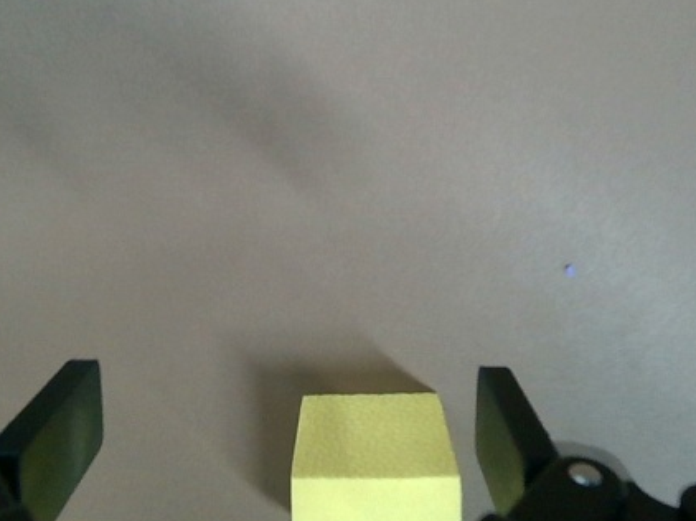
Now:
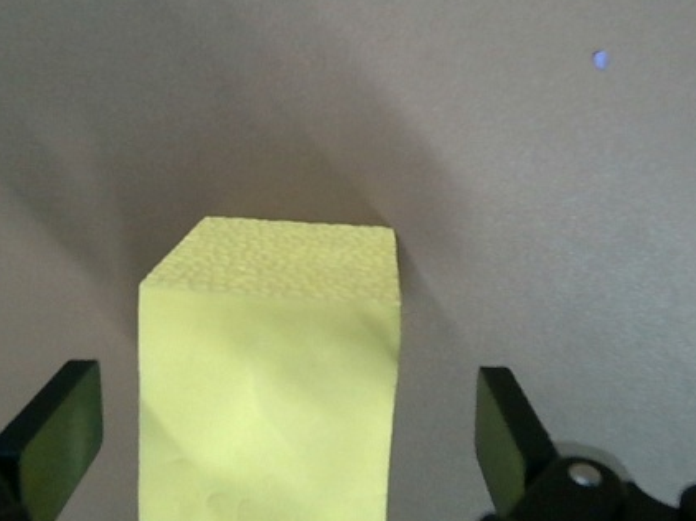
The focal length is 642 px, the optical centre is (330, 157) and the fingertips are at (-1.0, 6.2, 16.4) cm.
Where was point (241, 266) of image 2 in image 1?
[348, 450]
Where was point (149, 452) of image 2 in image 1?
out of view
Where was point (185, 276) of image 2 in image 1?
[316, 465]
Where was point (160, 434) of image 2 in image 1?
out of view
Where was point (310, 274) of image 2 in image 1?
[395, 452]
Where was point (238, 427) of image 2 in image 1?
out of view
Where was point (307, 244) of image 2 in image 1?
[384, 420]
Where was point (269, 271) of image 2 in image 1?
[368, 452]
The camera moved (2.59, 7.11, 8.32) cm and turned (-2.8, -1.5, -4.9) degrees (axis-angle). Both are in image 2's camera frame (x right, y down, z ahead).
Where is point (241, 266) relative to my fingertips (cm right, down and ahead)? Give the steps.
In image 1: (348, 450)
Lens distortion: small
Without the rotation = (348, 450) rotated by (2.8, 1.5, 4.9) degrees = (341, 414)
Disparity in y = 414 - 266 = 148 px
Pixels from centre = 414 - 157 = 257 px
Depth = (focal length · move down - pixels from centre · move ahead) / disparity = (642 · 7.11 - 257 · 8.32) / 148 = (4564.62 - 2138.24) / 148 = 2426.38 / 148 = 16.4 cm
Right of the camera = (x - centre x) · depth / focal length = (241 - 330) · 16.4 / 642 = -2.3 cm
Down from the camera = (y - centre y) · depth / focal length = (266 - 157) · 16.4 / 642 = 2.8 cm
From the fingertips = (right, down, depth) - fingertips = (-2.3, 2.8, 16.4) - (-1.0, 6.2, 16.4) = (-1.3, -3.4, 0.0) cm
Would the fingertips close on that exact spot? no
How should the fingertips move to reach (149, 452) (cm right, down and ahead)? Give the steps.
In image 1: out of view, so can't triangulate
Depth ≈ 14.9 cm
Right of the camera = (x - centre x) · depth / focal length = (149 - 330) · 14.9 / 642 = -4.2 cm
Down from the camera = (y - centre y) · depth / focal length = (452 - 157) · 14.9 / 642 = 6.8 cm
From the fingertips = (right, down, depth) - fingertips = (-4.2, 6.8, 14.9) - (-1.0, 6.2, 16.4) = (-3.2, 0.6, -1.5) cm
Would the fingertips close on that exact spot? maybe
